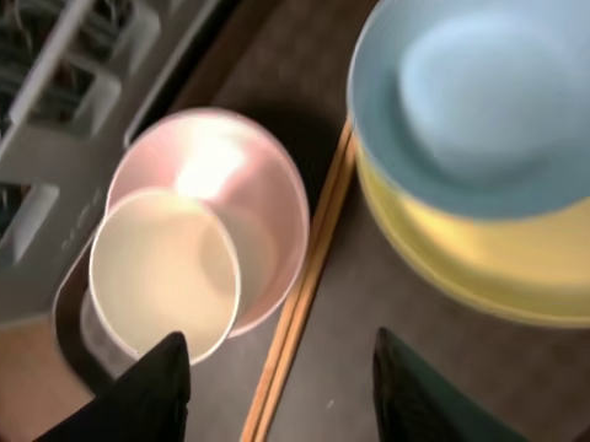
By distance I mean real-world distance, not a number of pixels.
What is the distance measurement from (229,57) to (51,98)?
0.356 ft

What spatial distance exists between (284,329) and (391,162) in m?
0.117

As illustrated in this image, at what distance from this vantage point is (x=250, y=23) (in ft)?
0.803

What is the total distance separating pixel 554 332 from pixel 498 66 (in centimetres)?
13.9

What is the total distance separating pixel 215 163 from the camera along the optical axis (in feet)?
0.722

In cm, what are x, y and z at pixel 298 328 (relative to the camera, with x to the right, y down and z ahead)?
(0.2, 6.5, 24.0)

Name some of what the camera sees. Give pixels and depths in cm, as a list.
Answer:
- yellow plate (523, 276): 20.9 cm

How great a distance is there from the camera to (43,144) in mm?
194

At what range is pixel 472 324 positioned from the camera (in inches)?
8.61

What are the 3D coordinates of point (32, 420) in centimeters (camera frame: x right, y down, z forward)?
(-20.9, 15.9, 30.3)

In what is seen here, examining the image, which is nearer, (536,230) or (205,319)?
(205,319)

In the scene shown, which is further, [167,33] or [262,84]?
[262,84]

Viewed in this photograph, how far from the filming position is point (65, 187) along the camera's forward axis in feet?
0.733

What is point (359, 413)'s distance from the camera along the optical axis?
235 mm

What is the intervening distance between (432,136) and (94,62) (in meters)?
0.179

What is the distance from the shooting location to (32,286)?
0.255m

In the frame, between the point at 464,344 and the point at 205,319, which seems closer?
the point at 205,319

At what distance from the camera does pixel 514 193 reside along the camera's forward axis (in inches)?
7.85
